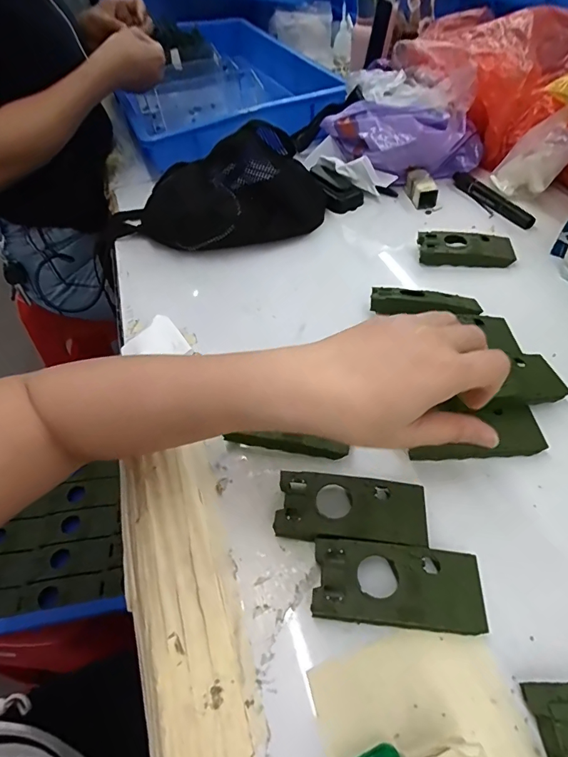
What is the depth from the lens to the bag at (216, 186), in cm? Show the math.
Edge pixels: (103, 246), (291, 137)
Actual size across the line of sight ≈ 27.8 cm
Apparent size = sqrt((291 - 103)^2 + (246 - 137)^2) = 217 px
Focal length ≈ 420 px
Distance from the camera = focal length * actual size / apparent size = 420 * 27.8 / 217 = 53.8 cm
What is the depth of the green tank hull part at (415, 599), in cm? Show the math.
Edge pixels: (313, 590), (485, 609)
Actual size across the line of sight ≈ 11.1 cm
Apparent size = sqrt((485 - 313)^2 + (609 - 590)^2) = 173 px
Distance from the camera = focal length * actual size / apparent size = 420 * 11.1 / 173 = 26.9 cm
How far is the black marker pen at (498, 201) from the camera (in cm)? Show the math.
Edge pixels: (453, 175), (531, 227)
Actual size across the line of sight ≈ 12.6 cm
Apparent size = sqrt((531 - 453)^2 + (227 - 175)^2) = 94 px
Distance from the camera = focal length * actual size / apparent size = 420 * 12.6 / 94 = 56.3 cm
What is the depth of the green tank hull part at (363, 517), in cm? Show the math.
Edge pixels: (275, 512), (426, 518)
Actual size across the line of sight ≈ 10.9 cm
Apparent size = sqrt((426 - 275)^2 + (518 - 512)^2) = 151 px
Distance from the camera = focal length * actual size / apparent size = 420 * 10.9 / 151 = 30.3 cm
